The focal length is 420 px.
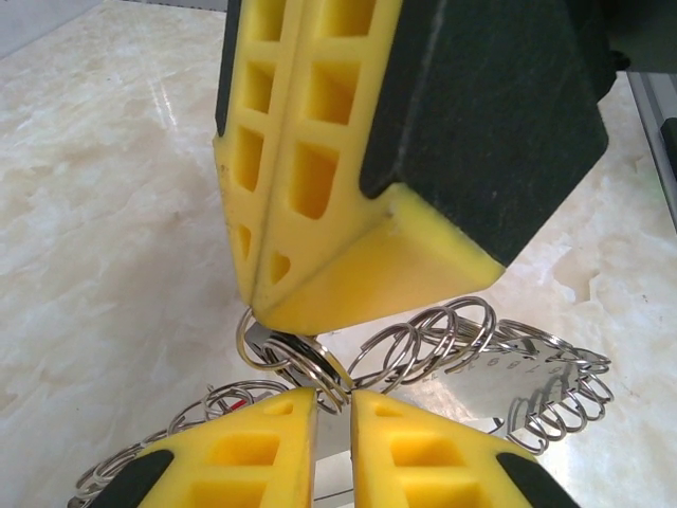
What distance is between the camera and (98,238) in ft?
0.99

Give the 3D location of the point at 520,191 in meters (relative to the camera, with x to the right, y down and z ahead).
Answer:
(0.028, -0.010, 0.060)

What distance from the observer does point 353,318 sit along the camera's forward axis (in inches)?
2.80

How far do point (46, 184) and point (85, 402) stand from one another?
210mm

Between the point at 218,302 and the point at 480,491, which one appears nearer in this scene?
the point at 480,491

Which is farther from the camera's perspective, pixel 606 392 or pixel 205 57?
pixel 205 57

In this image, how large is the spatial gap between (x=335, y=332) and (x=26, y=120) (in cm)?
38.5

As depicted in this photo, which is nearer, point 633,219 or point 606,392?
point 606,392

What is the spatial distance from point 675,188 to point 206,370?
0.38 m

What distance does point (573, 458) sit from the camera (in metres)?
0.20

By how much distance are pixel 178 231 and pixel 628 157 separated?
38.2 cm

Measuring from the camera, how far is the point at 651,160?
35.5 cm

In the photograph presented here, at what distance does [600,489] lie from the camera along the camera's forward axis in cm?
19.5

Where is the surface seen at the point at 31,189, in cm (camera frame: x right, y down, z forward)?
(-24.7, -5.5, 33.8)

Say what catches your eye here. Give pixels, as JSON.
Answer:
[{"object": "keyring", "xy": [444, 338]}, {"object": "flat stamped metal plate", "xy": [507, 373]}]

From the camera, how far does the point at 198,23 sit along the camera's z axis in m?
0.56

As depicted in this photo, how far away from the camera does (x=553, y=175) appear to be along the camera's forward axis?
2.57 inches

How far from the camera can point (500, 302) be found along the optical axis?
0.26 meters
